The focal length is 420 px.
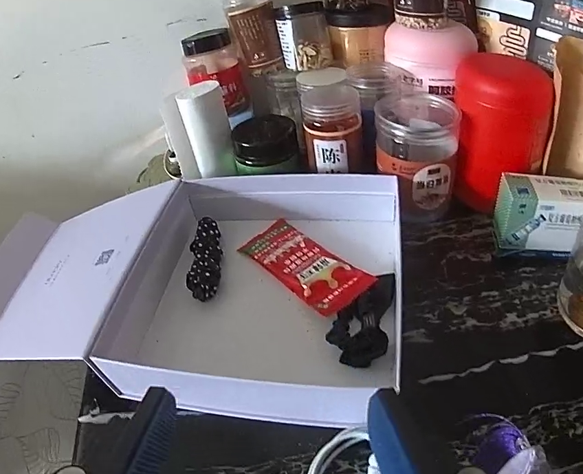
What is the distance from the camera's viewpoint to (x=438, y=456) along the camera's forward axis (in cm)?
8.0

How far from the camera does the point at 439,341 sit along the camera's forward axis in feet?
1.063

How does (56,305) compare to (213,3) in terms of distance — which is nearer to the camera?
(56,305)

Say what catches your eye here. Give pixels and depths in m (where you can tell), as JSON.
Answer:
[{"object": "black scrunchie", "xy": [362, 329], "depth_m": 0.321}, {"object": "red canister", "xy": [503, 126], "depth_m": 0.352}, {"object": "open white box", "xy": [238, 394], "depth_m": 0.272}, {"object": "red packet", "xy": [307, 267], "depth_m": 0.382}, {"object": "black bead bracelet", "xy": [205, 267]}]

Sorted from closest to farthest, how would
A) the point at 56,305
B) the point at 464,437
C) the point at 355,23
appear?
the point at 464,437 < the point at 56,305 < the point at 355,23

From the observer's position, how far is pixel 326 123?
15.93 inches

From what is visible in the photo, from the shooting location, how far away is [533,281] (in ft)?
1.160

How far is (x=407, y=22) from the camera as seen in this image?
1.327ft

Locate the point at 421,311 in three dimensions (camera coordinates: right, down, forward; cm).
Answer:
(11.2, 6.3, 34.9)

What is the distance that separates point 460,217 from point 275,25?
0.308 metres

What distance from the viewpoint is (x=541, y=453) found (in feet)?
0.606

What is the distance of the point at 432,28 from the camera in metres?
0.400

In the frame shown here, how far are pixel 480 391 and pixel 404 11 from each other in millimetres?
377

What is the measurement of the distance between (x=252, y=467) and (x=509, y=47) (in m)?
0.488

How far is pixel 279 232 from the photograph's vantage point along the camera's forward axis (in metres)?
0.429

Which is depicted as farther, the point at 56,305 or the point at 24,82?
the point at 24,82

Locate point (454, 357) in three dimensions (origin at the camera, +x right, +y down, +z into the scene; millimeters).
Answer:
(131, 93, 311)

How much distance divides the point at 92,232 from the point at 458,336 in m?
0.393
